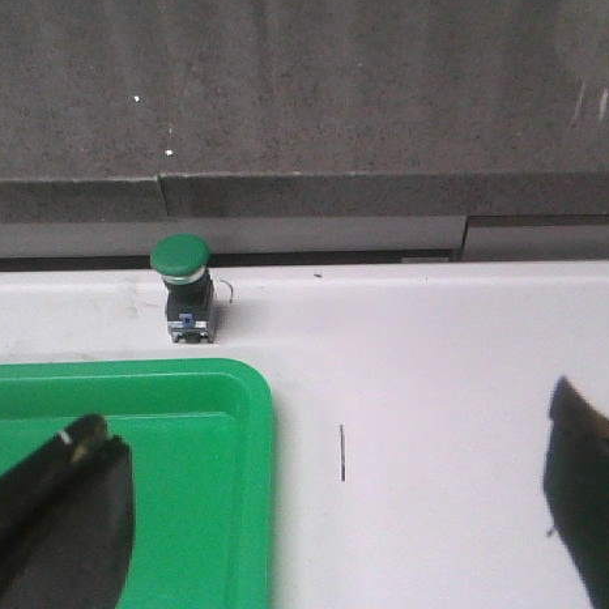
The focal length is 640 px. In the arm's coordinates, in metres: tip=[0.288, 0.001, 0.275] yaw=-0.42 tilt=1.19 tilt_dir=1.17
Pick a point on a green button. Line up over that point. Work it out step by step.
Green button: pixel (181, 255)
Spot straight below the gripper: below the picture
Gap right in the picture: about -0.103 m
Gap up in the picture: about 0.256 m
Picture right, in the arm's axes = (cos(yaw), sin(yaw)) = (cos(-0.42), sin(-0.42)) = (0.913, -0.408)
Picture up, in the arm's axes = (-sin(yaw), cos(yaw)) = (0.408, 0.913)
Move = gap right * picture right + gap up * picture up = -0.103 * (0.913, -0.408) + 0.256 * (0.408, 0.913) = (0.010, 0.276) m
Target = tip + move = (0.288, 0.001) + (0.010, 0.276) = (0.298, 0.277) m
Length of the move = sqrt(0.010^2 + 0.276^2) = 0.276 m
Lined up to begin with (within 0.02 m)? 0.276 >= 0.02, so no
